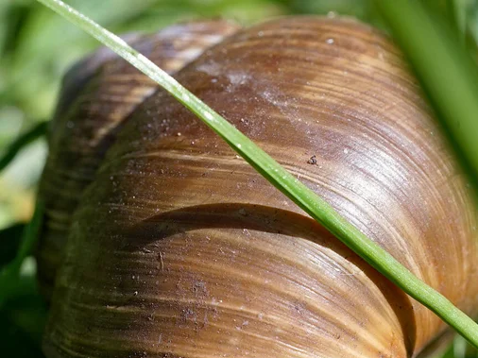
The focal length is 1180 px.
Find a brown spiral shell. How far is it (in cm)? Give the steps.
Position in the image: (247, 247)
Edges: (47, 353), (440, 134)
Apparent span = √((440 − 47)² + (353 − 134)²) = 450 px
True span ≈ 3.7 cm
Depth = focal length × true span / apparent span = 1180 × 3.7 / 450 = 9.7 cm
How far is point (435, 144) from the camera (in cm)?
9.9
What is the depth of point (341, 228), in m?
0.088
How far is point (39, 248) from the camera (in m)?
0.123
